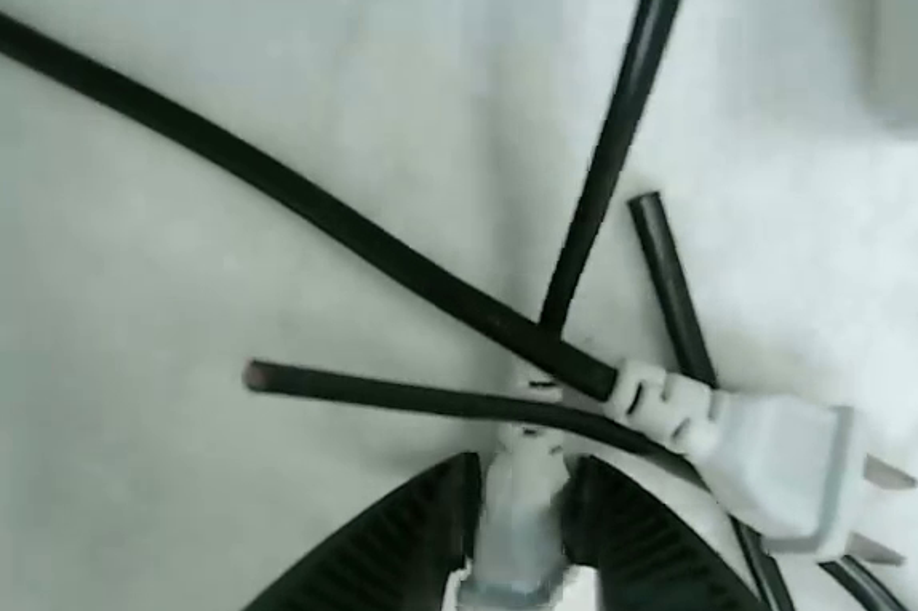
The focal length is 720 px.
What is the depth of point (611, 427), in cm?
11.1
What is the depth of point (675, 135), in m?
0.107
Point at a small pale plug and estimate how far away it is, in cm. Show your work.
Pixel: (515, 543)
Opposite edges: (474, 549), (567, 572)
Size in the image = √((567 − 474)² + (572 − 549)²) = 96 px
True size ≈ 1.5 cm
Depth = focal length × true size ÷ size in the image = 720 × 1.5 ÷ 96 = 11.2 cm
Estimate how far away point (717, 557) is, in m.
0.100
